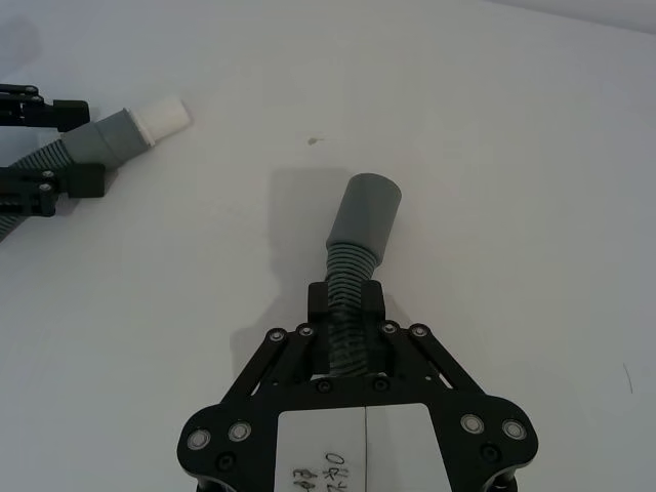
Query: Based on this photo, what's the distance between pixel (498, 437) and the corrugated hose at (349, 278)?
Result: Just about 0.085 m.
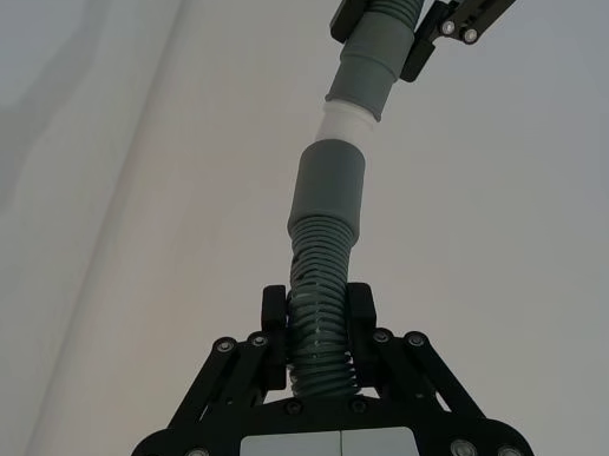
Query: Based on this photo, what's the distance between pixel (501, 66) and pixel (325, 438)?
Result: Just about 0.443 m.
